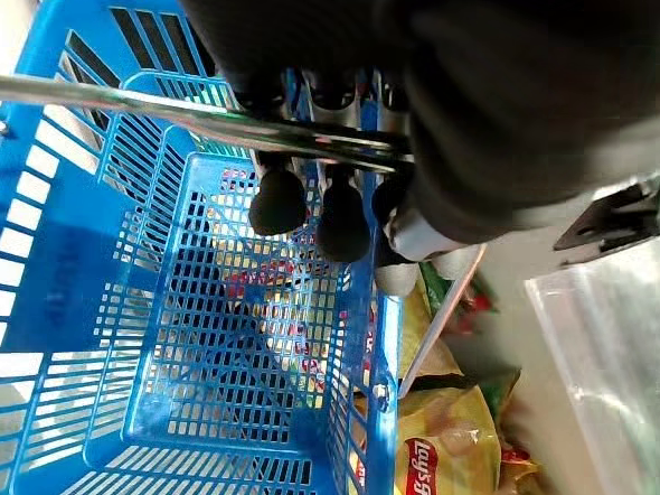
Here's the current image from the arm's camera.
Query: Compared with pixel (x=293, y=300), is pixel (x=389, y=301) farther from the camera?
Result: no
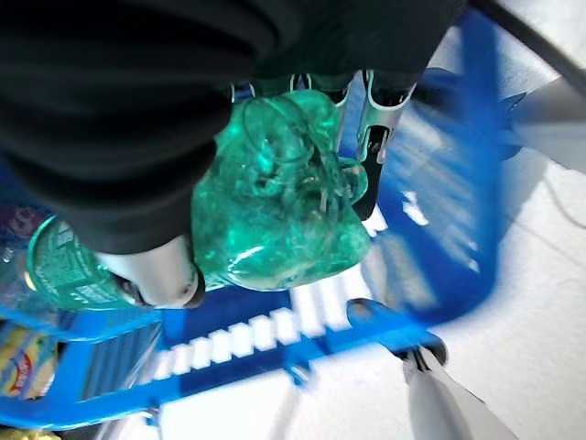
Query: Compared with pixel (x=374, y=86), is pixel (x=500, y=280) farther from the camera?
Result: yes
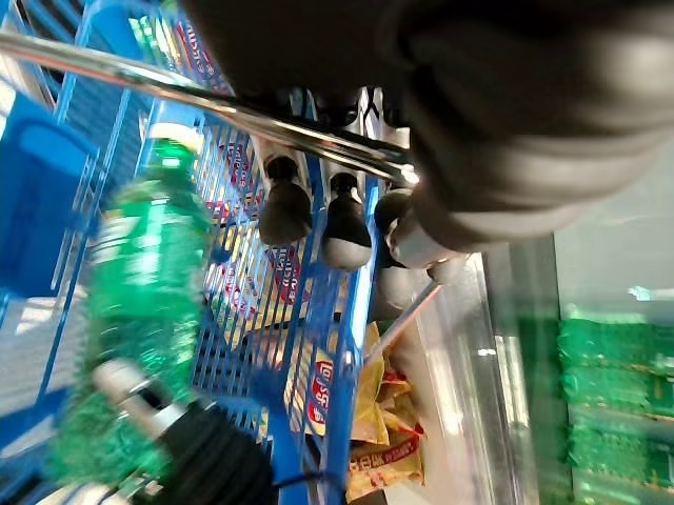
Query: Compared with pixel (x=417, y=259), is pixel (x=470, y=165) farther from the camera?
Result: no
